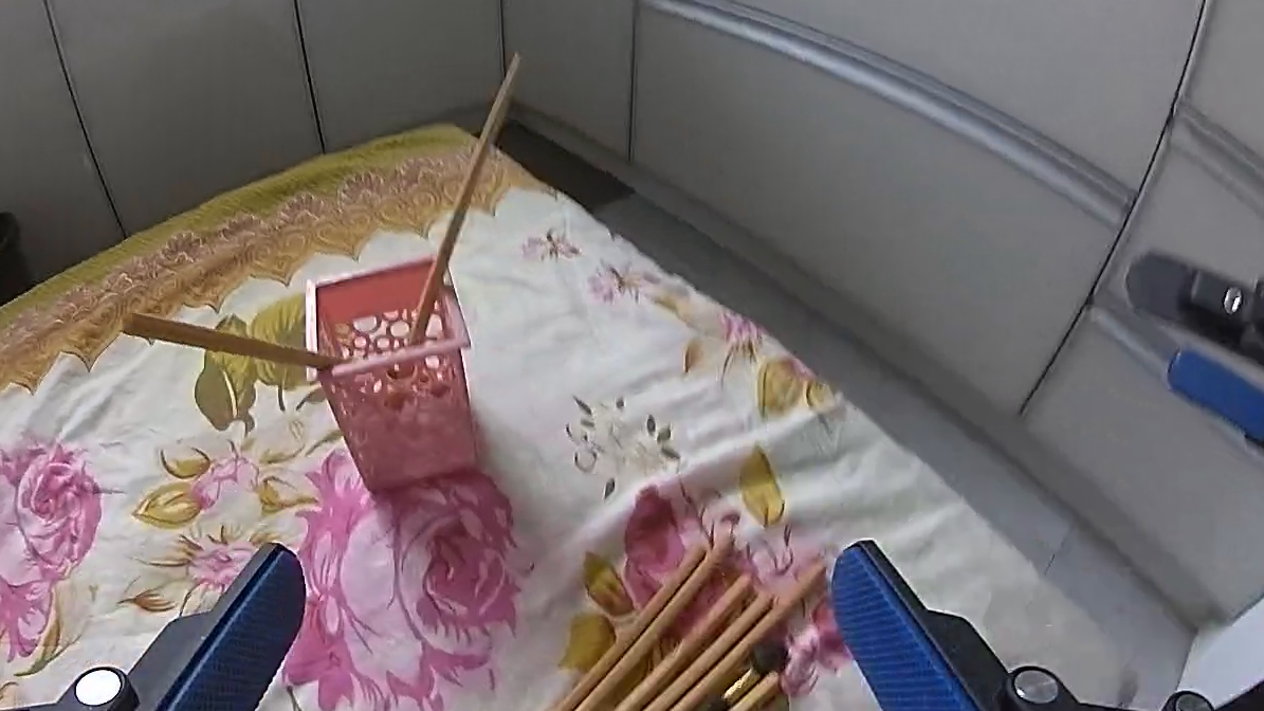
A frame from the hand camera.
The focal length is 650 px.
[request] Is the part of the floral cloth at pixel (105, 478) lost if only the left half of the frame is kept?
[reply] No
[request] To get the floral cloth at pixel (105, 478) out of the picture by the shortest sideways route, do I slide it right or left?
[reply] Left
